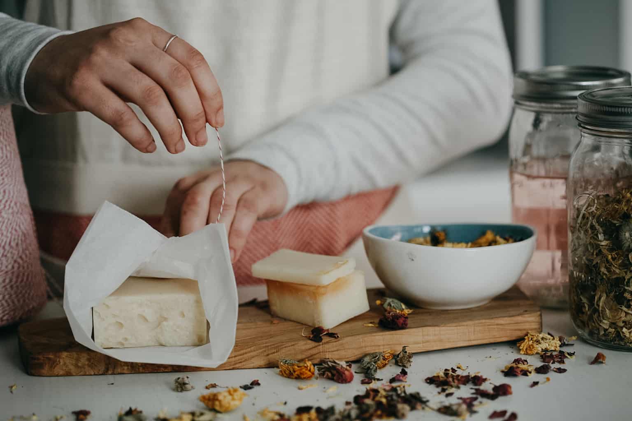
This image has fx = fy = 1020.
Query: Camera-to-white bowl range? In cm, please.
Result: 76.4 centimeters
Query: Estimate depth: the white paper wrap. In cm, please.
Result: 75.2 centimeters
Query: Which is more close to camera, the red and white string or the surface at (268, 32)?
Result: The red and white string
